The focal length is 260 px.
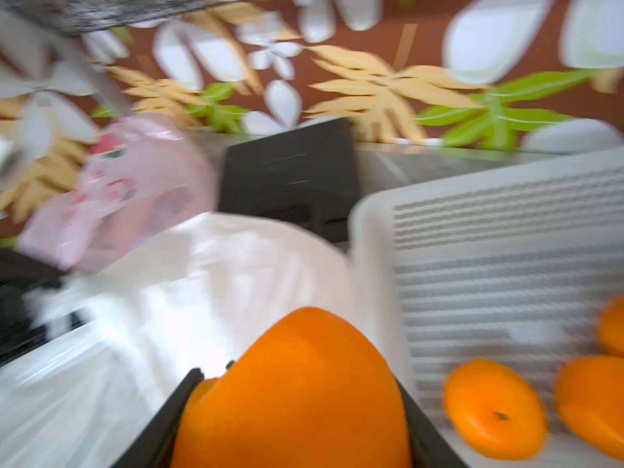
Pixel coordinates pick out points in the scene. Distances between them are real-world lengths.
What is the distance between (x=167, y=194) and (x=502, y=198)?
15.93 inches

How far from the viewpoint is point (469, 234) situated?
0.342 m

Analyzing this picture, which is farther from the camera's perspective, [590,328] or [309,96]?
[309,96]

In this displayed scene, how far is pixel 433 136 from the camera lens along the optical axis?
18.05 inches

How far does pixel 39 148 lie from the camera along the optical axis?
0.513 metres

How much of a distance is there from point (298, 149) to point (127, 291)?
321 mm

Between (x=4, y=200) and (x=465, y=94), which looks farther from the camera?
(x=4, y=200)

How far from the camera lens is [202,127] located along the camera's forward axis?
63.3 centimetres

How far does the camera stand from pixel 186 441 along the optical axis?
0.192 ft

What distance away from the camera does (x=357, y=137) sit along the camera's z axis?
507 mm

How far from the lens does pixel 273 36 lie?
39.2 cm

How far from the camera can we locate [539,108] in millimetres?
375

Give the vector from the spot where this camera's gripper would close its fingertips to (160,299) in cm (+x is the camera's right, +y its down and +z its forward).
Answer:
(-9.3, -1.0, 7.1)

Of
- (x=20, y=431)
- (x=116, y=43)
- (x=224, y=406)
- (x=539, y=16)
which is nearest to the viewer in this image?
(x=224, y=406)

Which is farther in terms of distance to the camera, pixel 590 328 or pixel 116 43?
pixel 116 43

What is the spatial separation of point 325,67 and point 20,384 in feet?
1.540

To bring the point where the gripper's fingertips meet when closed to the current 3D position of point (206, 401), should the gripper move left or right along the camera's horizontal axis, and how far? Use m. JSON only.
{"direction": "left", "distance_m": 0.016}

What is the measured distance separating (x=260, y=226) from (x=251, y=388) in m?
0.173

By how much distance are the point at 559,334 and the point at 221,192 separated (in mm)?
453

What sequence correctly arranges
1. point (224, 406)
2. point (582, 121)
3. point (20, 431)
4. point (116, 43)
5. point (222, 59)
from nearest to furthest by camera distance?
point (224, 406) < point (20, 431) < point (582, 121) < point (222, 59) < point (116, 43)

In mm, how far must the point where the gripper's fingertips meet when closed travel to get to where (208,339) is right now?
92

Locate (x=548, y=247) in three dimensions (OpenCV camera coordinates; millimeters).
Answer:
(276, 15, 341)

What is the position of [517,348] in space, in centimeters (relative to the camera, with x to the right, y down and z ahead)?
(21.5, 11.4, 30.4)

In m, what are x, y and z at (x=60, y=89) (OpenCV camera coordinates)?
(-0.566, -0.302, 0.530)

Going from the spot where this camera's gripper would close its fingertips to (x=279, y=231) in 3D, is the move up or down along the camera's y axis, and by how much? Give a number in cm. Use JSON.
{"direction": "up", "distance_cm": 5.3}

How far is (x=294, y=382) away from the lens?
63 mm

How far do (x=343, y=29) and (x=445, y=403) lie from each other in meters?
0.426
